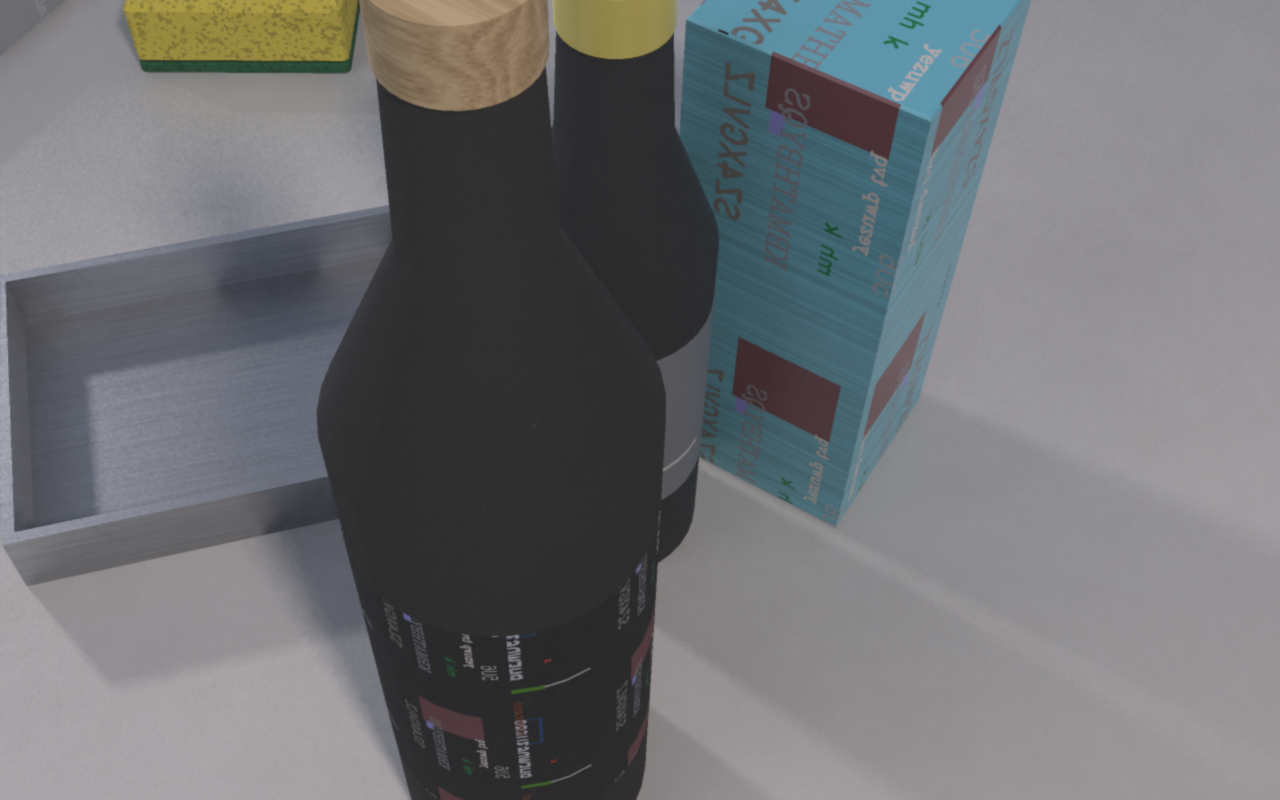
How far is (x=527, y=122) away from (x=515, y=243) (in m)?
0.026

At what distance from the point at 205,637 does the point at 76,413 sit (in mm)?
108

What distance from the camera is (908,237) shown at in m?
0.417

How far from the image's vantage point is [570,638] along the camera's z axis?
0.344m

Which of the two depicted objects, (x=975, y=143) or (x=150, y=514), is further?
(x=150, y=514)

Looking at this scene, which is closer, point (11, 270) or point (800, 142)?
point (800, 142)

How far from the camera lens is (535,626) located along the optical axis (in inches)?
13.13

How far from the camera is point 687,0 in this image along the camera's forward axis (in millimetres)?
704

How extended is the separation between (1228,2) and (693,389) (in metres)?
0.411

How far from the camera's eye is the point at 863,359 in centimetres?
45.7

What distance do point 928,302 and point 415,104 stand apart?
0.280 m

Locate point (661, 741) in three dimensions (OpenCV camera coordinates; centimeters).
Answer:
(0.7, 10.9, 48.1)

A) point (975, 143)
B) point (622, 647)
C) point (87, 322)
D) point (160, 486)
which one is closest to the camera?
point (622, 647)

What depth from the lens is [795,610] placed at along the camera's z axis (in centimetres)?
51.1

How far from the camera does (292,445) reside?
1.783ft

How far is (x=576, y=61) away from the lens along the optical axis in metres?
0.361

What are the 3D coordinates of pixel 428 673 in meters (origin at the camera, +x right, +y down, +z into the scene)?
(-0.050, 0.065, 0.357)
